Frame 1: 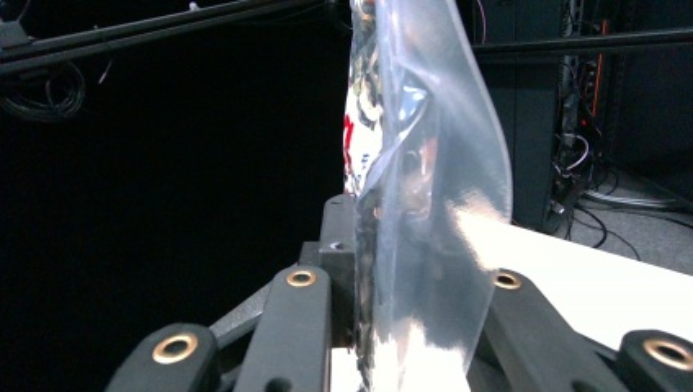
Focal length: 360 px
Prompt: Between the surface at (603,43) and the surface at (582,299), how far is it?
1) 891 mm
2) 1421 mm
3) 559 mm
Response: 1

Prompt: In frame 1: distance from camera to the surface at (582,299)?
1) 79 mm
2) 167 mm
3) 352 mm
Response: 3

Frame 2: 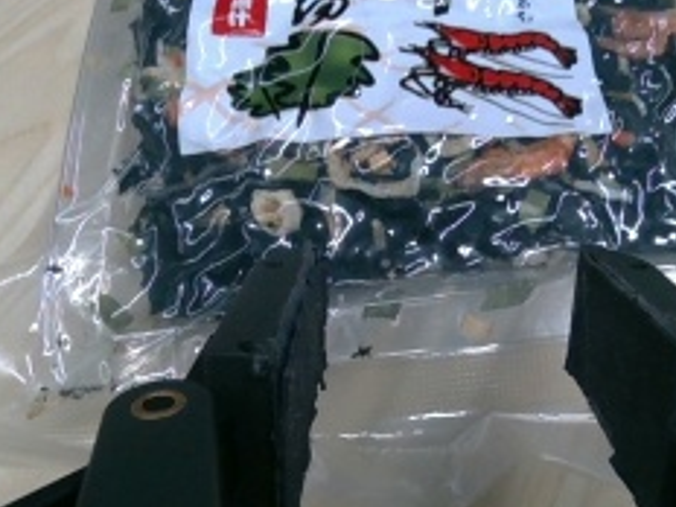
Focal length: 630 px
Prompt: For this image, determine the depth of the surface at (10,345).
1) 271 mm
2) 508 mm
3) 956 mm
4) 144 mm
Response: 4

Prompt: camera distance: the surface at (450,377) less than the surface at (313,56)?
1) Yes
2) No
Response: 1

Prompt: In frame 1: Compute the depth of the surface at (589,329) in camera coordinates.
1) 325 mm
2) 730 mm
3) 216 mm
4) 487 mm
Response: 1

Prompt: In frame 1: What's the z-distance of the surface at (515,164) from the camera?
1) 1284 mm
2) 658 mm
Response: 1

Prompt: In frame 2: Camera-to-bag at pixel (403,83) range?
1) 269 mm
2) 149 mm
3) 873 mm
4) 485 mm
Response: 2

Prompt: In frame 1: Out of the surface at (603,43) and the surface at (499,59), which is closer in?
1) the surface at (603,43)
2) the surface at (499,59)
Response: 1

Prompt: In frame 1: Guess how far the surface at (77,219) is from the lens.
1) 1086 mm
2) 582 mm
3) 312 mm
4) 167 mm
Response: 2

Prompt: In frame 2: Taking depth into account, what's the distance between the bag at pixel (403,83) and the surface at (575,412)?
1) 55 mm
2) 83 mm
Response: 2

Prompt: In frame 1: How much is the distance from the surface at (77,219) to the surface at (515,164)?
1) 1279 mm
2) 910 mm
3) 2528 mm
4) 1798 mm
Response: 1

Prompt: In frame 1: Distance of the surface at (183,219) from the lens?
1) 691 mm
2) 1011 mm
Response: 1

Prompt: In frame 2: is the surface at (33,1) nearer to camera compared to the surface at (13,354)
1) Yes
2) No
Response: 2

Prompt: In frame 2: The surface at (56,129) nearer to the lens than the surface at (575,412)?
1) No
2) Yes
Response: 1

